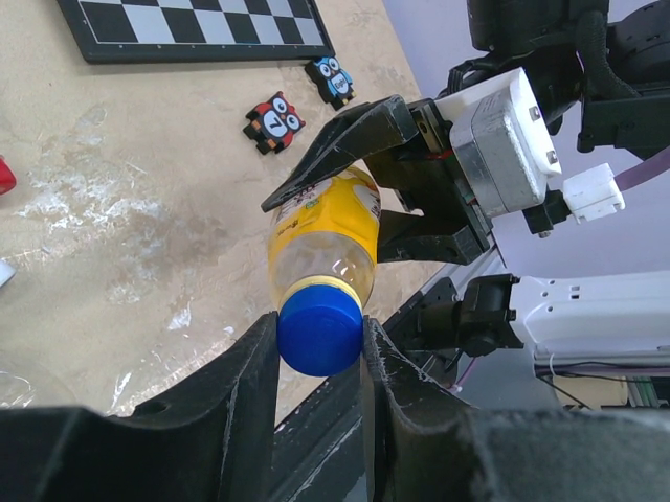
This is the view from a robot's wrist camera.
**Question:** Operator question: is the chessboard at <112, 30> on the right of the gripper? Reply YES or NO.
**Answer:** NO.

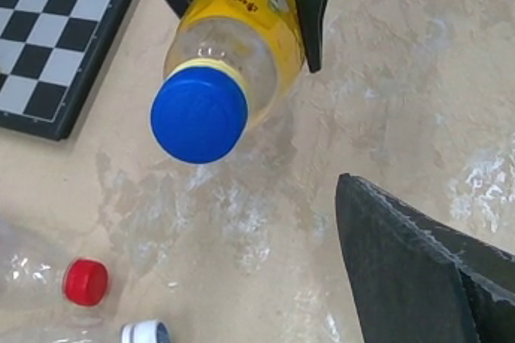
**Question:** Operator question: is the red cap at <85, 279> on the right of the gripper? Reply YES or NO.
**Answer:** NO.

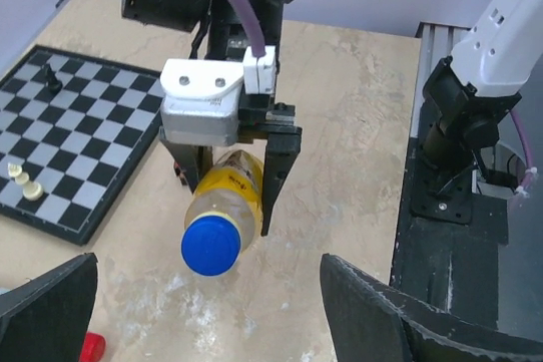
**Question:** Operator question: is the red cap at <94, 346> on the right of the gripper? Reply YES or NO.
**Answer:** NO.

